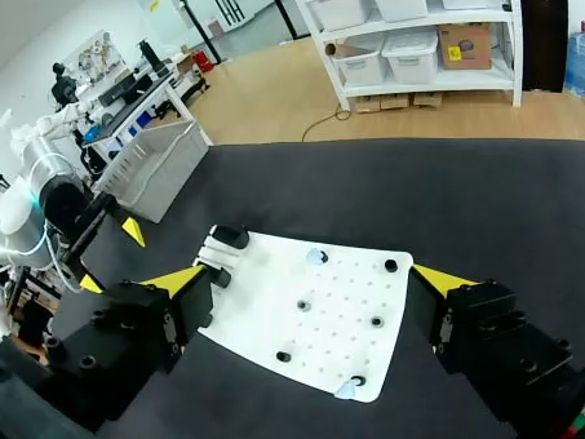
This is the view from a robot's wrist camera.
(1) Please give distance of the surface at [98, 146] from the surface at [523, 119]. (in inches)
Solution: It comes to 143in.
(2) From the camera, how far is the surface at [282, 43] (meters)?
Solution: 3.29m.
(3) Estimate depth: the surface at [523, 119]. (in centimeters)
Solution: Roughly 103cm from the viewpoint.
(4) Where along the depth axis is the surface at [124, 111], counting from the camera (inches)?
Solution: Around 65in.
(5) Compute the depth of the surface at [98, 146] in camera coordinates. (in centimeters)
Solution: About 233cm from the camera.
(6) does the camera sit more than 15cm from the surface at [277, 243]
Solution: yes
